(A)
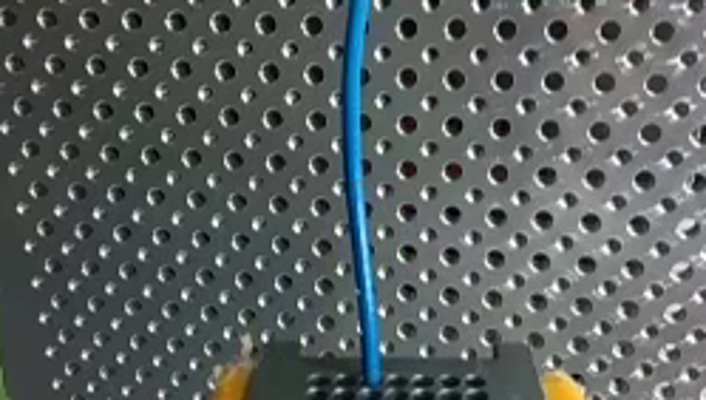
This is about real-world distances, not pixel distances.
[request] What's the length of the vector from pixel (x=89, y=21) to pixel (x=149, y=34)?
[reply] approximately 28 mm
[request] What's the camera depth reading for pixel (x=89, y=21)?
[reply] approximately 386 mm
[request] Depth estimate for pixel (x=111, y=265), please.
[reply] approximately 427 mm
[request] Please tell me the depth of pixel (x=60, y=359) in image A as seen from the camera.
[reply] approximately 455 mm
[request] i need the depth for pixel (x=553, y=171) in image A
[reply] approximately 362 mm
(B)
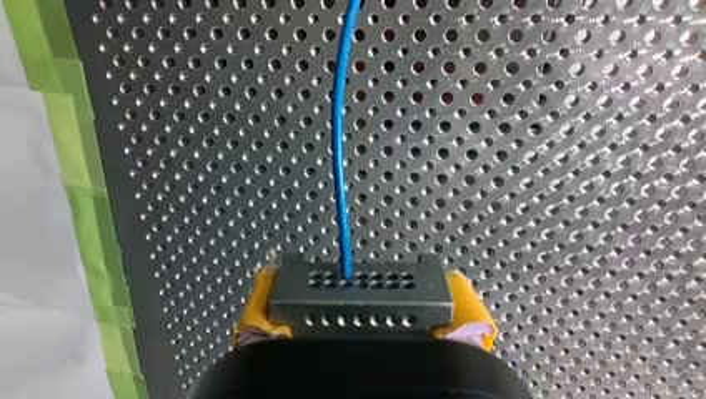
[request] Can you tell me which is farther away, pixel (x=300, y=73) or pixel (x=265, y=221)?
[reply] pixel (x=265, y=221)
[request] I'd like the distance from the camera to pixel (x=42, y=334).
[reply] approximately 542 mm
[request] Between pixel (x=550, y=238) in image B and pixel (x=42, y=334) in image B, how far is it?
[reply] approximately 522 mm
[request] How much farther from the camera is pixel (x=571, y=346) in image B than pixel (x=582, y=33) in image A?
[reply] 77 mm
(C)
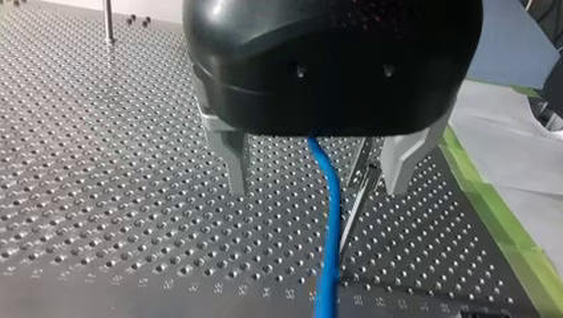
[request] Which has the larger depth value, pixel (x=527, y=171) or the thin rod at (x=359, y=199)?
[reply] pixel (x=527, y=171)
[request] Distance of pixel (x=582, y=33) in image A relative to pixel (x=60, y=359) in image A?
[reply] approximately 310 mm
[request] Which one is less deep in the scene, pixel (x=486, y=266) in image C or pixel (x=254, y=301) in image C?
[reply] pixel (x=254, y=301) in image C
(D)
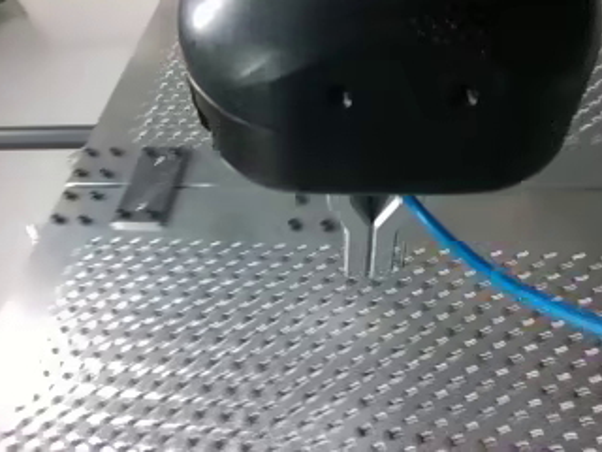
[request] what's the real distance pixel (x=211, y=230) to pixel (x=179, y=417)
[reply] approximately 171 mm
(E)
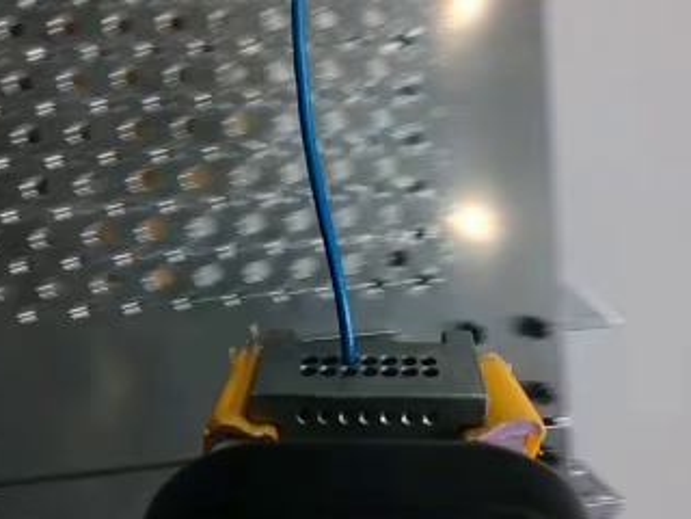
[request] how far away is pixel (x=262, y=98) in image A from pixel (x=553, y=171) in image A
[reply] approximately 130 mm
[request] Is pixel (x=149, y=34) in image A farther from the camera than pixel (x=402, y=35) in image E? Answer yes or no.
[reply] yes
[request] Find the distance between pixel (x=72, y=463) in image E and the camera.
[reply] approximately 270 mm
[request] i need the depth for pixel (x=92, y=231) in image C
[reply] approximately 357 mm
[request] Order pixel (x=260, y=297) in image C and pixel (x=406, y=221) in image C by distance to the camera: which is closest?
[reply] pixel (x=260, y=297) in image C
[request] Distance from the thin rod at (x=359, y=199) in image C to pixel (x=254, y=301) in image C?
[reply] approximately 119 mm
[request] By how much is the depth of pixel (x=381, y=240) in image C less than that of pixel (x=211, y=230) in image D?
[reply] 109 mm
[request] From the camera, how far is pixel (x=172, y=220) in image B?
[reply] approximately 431 mm
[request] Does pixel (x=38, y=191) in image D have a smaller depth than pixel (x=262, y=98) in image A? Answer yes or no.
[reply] no
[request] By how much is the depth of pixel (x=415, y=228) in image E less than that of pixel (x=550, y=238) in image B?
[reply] 100 mm
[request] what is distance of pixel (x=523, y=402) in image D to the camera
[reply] approximately 373 mm
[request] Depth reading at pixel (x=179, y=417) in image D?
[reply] approximately 420 mm
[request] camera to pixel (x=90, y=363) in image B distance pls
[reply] approximately 541 mm
